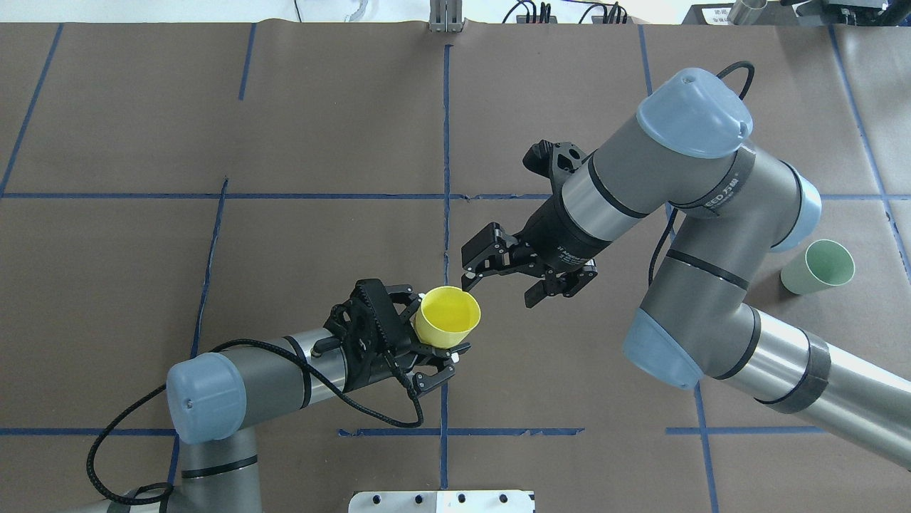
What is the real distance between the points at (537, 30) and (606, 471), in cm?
84.4
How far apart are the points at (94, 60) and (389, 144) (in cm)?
63.1
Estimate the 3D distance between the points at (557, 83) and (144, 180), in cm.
79.6
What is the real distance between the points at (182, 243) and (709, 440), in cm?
91.5
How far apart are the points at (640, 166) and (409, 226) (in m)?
0.525
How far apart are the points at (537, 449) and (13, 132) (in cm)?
110.3
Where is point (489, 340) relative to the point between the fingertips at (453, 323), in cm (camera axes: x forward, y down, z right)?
15.4, 4.9, 5.6
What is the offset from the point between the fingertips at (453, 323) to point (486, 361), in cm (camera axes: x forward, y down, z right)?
14.4, 8.0, 5.1
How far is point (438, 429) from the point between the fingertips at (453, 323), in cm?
20.6
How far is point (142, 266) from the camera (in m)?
0.848
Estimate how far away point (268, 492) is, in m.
0.723
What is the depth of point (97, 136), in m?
0.933
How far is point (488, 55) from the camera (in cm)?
101.6
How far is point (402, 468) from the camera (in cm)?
73.7
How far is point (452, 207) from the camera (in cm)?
88.8
